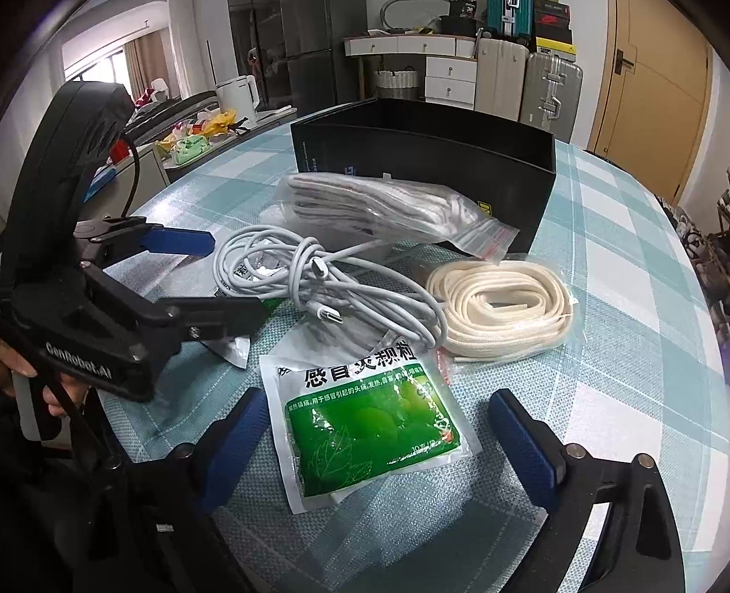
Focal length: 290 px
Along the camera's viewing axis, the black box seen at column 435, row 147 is 136 mm out.
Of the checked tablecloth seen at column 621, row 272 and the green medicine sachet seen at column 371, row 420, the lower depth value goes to the green medicine sachet.
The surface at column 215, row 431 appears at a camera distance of 73 mm.
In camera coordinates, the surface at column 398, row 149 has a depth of 149 mm.
